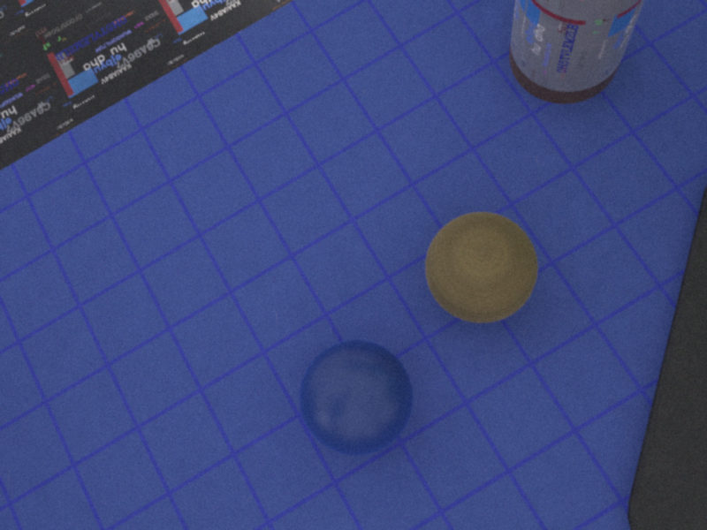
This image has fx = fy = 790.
the ball at 356,397 depth	36.6 centimetres
point 367,124 vs point 459,249 depth delta	8.4 centimetres
camera range to point 71,380	44.5 centimetres
the ball at 356,397 / point 688,376 distance	16.9 centimetres
true distance point 459,249 to point 367,124	12.0 centimetres
